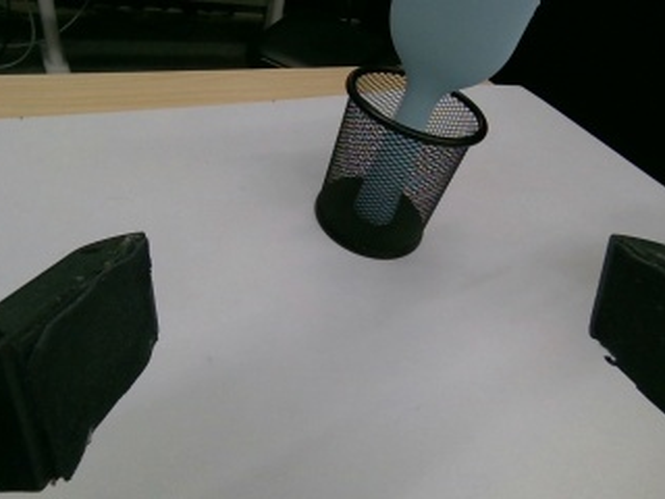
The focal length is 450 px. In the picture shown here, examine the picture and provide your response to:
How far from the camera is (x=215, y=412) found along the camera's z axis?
21.2cm

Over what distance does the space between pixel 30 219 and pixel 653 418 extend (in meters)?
0.40

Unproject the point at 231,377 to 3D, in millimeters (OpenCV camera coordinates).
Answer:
(-50, 64, 226)

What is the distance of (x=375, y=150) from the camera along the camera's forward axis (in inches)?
10.21

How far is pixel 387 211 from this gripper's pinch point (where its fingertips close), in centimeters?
17.8

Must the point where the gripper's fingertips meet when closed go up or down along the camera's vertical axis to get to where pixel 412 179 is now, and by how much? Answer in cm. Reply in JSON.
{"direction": "up", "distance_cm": 4.3}

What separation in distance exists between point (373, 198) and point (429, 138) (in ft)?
0.18

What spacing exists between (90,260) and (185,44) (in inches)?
78.97

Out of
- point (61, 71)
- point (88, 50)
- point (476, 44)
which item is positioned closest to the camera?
point (476, 44)

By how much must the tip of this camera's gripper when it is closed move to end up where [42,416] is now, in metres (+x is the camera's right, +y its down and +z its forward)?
(-0.051, 0.020, -0.052)

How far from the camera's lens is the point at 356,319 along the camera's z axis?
10.68 inches

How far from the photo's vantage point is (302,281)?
0.28 m

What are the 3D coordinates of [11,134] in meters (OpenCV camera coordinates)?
(-0.216, -0.078, 0.308)

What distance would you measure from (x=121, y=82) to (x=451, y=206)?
322 millimetres

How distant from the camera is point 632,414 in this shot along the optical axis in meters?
0.27

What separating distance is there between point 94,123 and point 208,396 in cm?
23.5

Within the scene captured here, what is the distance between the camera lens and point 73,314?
0.07 meters

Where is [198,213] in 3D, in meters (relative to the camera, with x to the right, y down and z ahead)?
(-0.088, -0.024, 0.300)

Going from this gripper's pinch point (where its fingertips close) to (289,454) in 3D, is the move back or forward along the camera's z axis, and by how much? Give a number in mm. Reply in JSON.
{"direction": "forward", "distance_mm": 96}

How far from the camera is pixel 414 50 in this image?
243 millimetres

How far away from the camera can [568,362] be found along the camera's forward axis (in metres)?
0.29

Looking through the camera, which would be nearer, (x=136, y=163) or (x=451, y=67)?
(x=451, y=67)

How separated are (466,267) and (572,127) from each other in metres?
0.37

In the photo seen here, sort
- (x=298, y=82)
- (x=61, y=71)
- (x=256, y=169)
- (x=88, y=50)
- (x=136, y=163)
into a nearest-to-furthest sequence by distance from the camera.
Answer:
1. (x=136, y=163)
2. (x=256, y=169)
3. (x=298, y=82)
4. (x=61, y=71)
5. (x=88, y=50)

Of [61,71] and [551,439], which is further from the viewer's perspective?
[61,71]

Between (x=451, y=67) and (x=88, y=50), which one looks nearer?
(x=451, y=67)

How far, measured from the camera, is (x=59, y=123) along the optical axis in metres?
0.33
